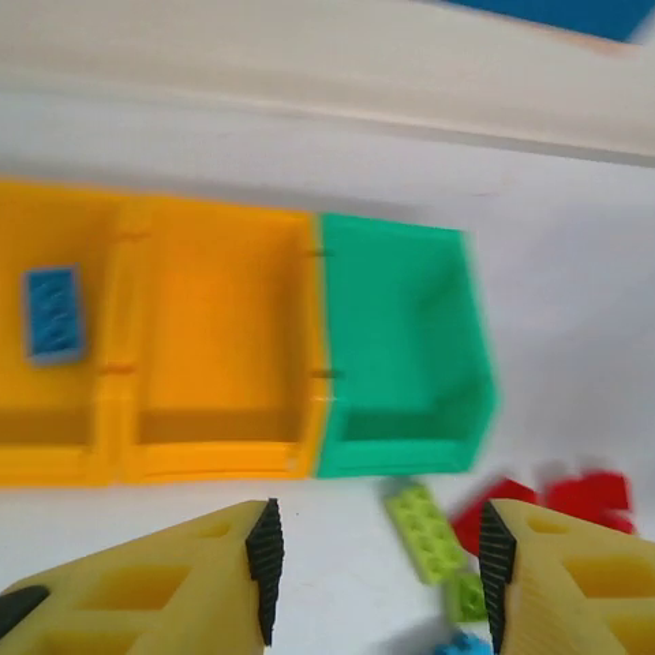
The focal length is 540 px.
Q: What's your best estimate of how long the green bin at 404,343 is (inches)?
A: 7.3 inches.
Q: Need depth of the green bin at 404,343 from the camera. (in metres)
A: 0.454 metres.
